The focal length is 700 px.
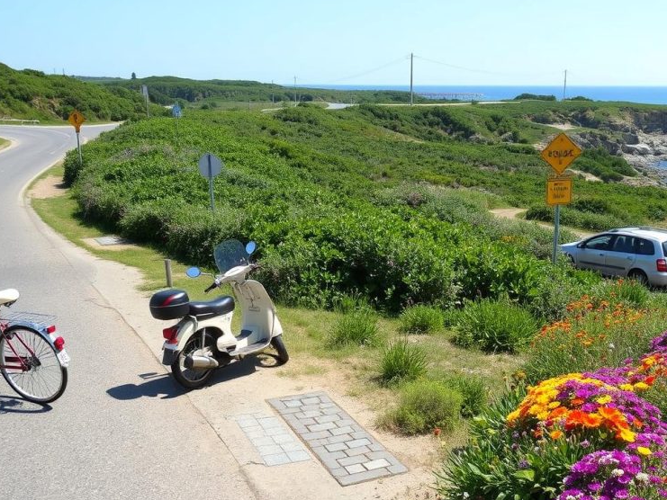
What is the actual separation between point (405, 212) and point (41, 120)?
217 feet

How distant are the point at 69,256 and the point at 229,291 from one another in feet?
17.2

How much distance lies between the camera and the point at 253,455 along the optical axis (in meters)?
5.42

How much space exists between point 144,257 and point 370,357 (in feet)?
25.2

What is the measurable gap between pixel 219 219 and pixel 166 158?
10.8 meters

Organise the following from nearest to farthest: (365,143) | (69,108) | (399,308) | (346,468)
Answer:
(346,468) → (399,308) → (365,143) → (69,108)

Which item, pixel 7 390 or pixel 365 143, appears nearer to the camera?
pixel 7 390

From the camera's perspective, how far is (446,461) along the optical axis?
5.12 m

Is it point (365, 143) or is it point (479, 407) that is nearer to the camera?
point (479, 407)

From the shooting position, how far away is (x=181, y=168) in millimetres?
20659

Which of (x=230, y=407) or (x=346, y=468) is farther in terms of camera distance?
(x=230, y=407)

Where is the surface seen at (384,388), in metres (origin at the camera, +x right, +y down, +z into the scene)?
(0.50, 1.35, 6.77)

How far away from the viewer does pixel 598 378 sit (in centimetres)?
451

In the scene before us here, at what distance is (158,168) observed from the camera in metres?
20.8

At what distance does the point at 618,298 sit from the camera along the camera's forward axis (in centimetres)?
995

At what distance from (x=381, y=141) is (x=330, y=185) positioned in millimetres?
33984

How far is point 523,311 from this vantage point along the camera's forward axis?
28.7ft

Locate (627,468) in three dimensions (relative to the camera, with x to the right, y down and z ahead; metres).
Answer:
(1.43, 1.06, 3.32)

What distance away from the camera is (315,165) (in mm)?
35169

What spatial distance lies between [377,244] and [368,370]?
3245 mm

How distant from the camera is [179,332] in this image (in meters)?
6.66

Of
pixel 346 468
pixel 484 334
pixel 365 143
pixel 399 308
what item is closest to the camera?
pixel 346 468

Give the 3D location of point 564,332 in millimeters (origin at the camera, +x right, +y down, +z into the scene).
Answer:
(2233, 795, 6628)
